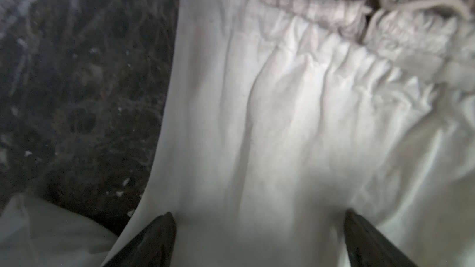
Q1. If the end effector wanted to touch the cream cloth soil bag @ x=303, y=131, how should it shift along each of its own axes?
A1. 2.1 cm right, then 4.0 cm up, then 1.5 cm forward

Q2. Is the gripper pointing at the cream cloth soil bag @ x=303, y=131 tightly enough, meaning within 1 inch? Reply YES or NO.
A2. NO

